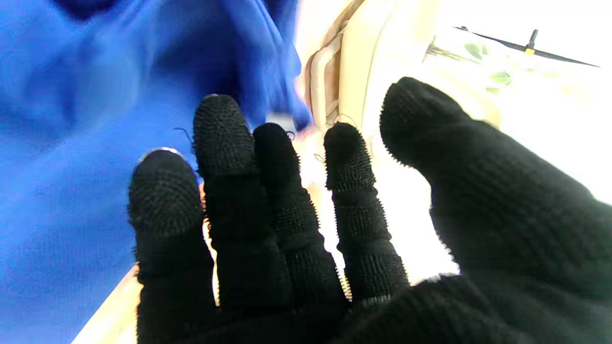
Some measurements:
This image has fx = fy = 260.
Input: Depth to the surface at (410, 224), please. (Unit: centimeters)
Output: 44.4 centimeters.
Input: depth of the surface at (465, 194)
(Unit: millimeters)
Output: That's 59 millimeters.
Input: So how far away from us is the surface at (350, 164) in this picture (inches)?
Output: Depth: 4.3 inches.
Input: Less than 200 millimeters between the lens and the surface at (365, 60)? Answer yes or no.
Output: no
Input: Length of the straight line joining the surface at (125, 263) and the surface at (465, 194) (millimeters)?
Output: Around 244 millimeters, point to point.
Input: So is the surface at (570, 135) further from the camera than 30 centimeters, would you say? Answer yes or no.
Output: yes
